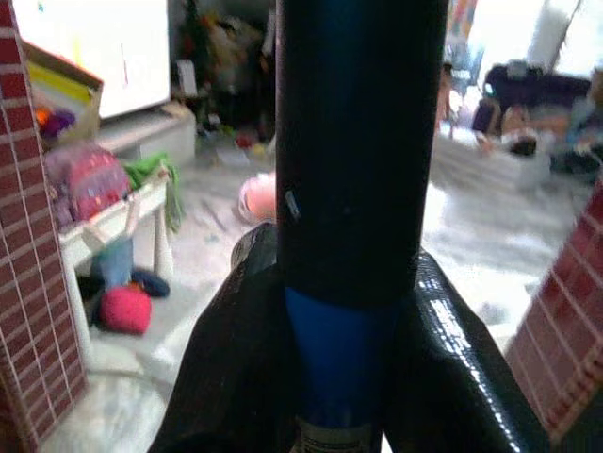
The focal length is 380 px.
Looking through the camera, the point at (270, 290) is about 63 mm away.
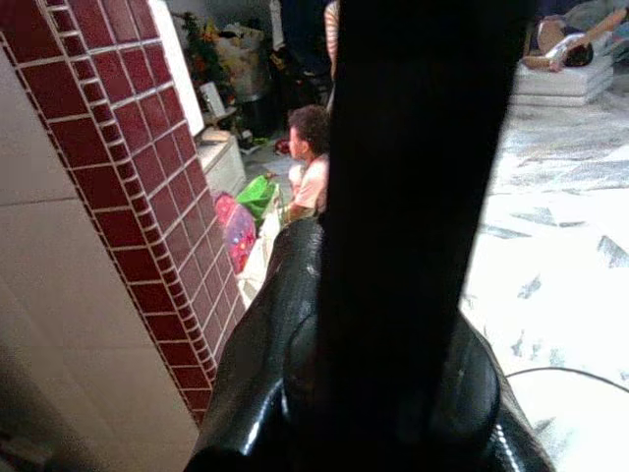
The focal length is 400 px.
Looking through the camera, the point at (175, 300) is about 499 mm away.
